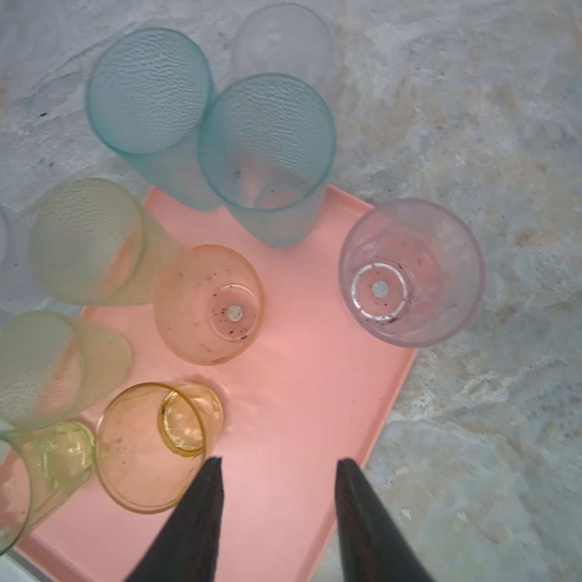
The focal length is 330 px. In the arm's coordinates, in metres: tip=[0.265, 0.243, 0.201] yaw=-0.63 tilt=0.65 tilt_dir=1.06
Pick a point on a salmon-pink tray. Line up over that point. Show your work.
Salmon-pink tray: pixel (292, 377)
Where the gripper would land: (296, 394)
Error right in the image ≈ -0.003 m
Error up in the image ≈ 0.013 m
Image right, in the arm's axes = (cos(yaw), sin(yaw)) = (cos(-0.63), sin(-0.63)) = (0.808, -0.589)
Image up, in the arm's axes = (-sin(yaw), cos(yaw)) = (0.589, 0.808)
Move = error right × image right + error up × image up = -0.003 × (0.808, -0.589) + 0.013 × (0.589, 0.808) = (0.005, 0.012) m
New position = tip + move = (0.265, 0.243) + (0.005, 0.012) = (0.270, 0.255) m
Distance to move = √(0.005² + 0.012²) = 0.013 m
Already lined up (within 0.02 m)? 0.013 < 0.02, so yes
